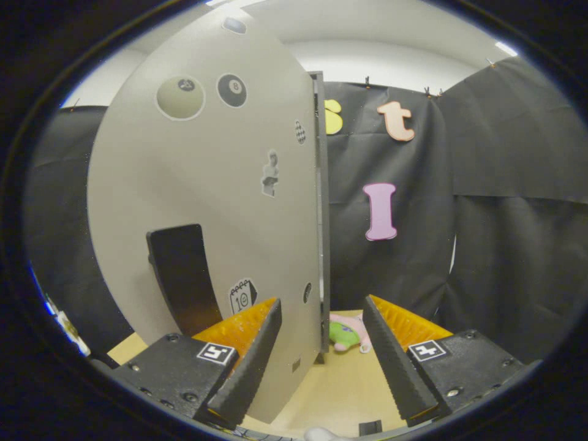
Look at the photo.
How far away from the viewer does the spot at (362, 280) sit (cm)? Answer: 94.1 cm
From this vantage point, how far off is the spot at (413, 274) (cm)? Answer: 89.7 cm
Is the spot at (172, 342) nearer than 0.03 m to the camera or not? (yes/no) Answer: no
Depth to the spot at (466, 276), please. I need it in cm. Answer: 68.8 cm
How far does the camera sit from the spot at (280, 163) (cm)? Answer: 26.1 cm
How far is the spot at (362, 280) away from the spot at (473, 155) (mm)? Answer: 923 mm
